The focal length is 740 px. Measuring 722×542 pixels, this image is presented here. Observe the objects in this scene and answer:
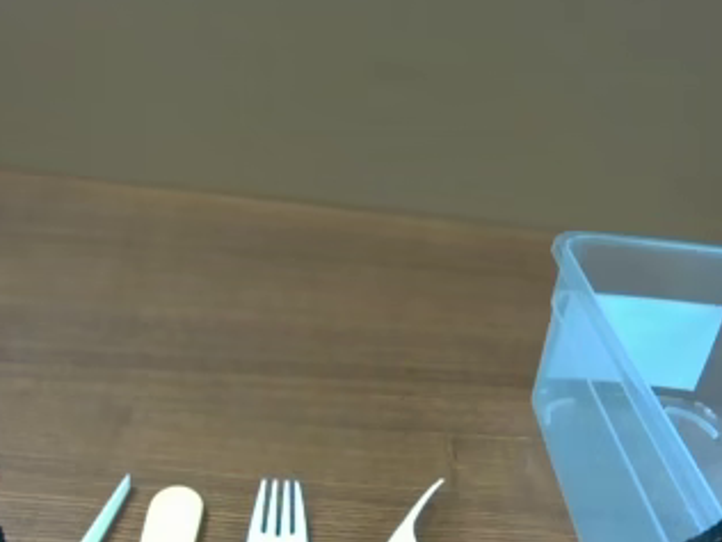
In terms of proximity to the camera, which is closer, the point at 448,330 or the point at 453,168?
the point at 448,330

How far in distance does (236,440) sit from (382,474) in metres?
0.074

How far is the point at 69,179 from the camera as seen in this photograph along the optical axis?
0.608 meters

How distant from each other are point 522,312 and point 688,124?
23.0 centimetres

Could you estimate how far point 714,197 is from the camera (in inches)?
24.85

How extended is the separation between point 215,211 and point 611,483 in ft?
1.272

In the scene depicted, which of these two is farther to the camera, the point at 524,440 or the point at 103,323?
the point at 103,323

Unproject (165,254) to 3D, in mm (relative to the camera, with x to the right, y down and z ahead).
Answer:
(-135, -11, 516)

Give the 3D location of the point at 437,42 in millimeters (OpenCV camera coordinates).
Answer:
(58, -172, 566)

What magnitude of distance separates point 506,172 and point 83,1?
1.149 feet

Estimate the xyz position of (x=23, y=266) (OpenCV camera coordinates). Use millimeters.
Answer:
(-217, -3, 480)

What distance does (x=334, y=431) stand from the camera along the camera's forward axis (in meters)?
0.377

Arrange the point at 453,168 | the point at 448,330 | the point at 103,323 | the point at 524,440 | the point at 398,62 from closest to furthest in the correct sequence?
the point at 524,440 → the point at 103,323 → the point at 448,330 → the point at 398,62 → the point at 453,168

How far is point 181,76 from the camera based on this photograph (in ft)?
1.892

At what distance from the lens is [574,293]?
34.7 centimetres

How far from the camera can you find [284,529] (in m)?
0.313

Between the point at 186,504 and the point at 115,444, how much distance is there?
5.5cm

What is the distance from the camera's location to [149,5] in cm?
55.1

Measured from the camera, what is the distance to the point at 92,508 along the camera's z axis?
0.313 meters

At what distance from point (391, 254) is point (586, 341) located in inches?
9.74

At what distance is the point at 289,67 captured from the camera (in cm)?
57.5

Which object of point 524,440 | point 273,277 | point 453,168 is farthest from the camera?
point 453,168
